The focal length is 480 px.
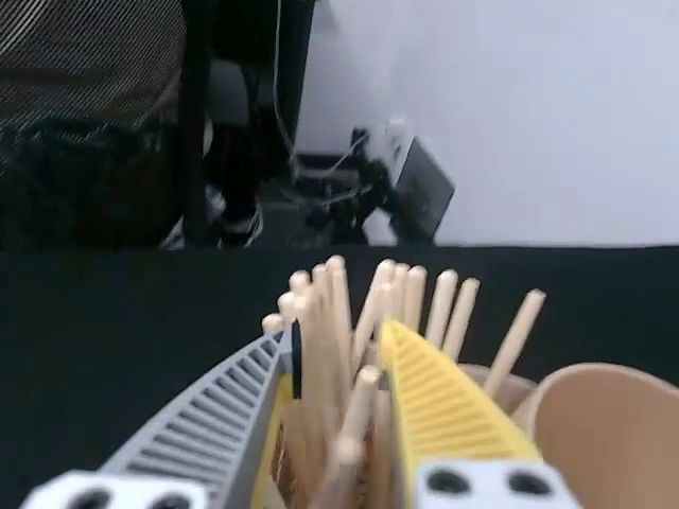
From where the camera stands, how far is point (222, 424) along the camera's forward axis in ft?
0.295

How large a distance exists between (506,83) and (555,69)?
14.8 centimetres

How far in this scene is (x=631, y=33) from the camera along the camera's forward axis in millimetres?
762

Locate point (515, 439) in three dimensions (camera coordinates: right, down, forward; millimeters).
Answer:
(34, 35, 88)

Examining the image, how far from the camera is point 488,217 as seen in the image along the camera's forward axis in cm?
117.6

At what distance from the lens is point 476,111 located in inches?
46.53

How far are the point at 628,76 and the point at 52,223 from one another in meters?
0.899

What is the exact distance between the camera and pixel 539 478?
7.5cm

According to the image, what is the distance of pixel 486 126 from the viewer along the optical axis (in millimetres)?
1150

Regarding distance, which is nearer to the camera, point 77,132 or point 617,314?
point 617,314

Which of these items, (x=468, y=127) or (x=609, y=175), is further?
(x=468, y=127)

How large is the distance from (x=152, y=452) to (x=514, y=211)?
110.4cm

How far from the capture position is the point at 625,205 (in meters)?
0.810

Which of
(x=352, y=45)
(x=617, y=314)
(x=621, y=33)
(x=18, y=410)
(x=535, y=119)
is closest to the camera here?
(x=18, y=410)

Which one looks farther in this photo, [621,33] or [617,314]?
[621,33]

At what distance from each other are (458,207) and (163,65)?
89.8cm

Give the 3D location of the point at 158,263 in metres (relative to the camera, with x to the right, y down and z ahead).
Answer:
(-0.140, 0.012, 0.399)

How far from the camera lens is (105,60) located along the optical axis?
56.4 cm

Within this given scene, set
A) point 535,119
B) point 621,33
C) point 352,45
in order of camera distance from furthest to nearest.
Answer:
point 352,45 → point 535,119 → point 621,33

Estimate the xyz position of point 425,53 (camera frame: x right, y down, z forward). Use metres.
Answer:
(0.278, -0.554, 1.377)

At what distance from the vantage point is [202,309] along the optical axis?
0.372 meters

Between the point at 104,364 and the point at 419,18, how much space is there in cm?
136.7

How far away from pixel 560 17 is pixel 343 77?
938 mm
